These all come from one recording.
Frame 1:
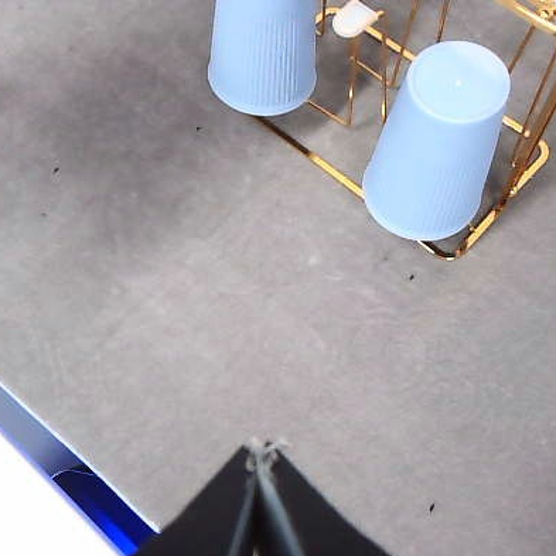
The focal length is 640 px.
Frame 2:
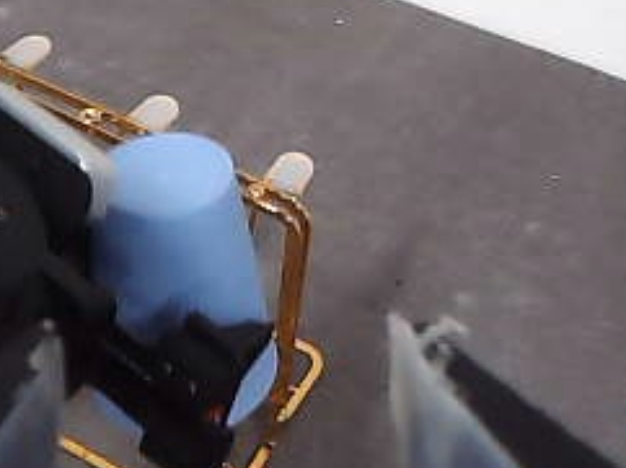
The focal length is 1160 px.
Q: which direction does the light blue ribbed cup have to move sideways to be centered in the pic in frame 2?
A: right
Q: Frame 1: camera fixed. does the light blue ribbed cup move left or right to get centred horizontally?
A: left
